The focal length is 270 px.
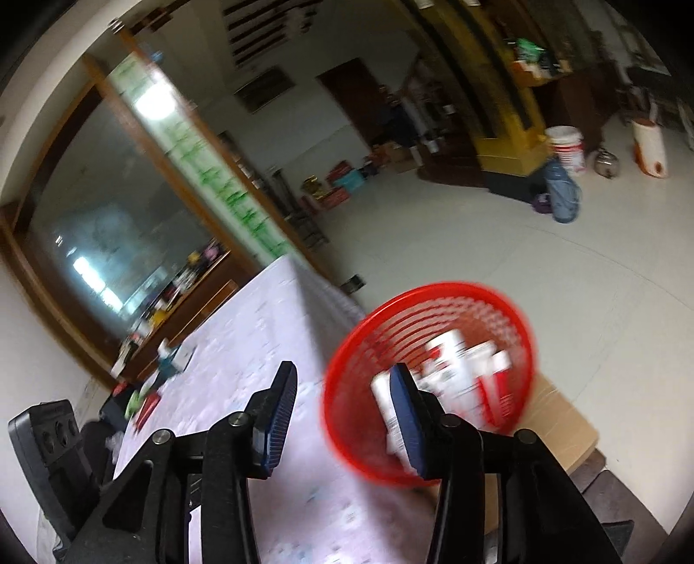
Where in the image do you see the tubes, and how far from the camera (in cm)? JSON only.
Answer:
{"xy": [464, 360], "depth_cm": 23.0}

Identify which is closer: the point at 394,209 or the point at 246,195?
the point at 246,195

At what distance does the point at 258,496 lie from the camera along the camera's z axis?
9.29 inches

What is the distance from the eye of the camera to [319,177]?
4282mm

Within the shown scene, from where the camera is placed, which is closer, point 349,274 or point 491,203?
point 491,203

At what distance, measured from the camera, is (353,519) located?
168 mm

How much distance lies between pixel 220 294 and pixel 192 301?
158mm

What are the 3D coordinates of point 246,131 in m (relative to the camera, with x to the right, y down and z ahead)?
(-1.616, -2.838, 3.644)

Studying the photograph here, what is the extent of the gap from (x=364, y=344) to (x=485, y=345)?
0.137 m

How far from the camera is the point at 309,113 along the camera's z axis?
3.731m

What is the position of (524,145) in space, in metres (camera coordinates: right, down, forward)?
(1.199, -1.010, 1.225)

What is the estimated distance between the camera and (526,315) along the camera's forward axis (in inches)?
38.59

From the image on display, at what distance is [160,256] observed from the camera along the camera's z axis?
47.40 inches

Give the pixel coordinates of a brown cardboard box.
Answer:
(560, 412)

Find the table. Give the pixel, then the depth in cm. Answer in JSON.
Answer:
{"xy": [260, 347], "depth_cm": 49.8}

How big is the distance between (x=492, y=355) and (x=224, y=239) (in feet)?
4.047

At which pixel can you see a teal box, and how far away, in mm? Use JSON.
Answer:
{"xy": [167, 369], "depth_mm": 700}

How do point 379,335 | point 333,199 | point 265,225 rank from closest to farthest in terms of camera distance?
point 379,335 → point 265,225 → point 333,199

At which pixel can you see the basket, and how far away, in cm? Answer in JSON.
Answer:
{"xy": [434, 287], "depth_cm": 28.5}

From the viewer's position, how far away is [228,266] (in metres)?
1.220

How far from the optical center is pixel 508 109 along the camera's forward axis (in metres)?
1.091

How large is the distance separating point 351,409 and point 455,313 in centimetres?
15.5
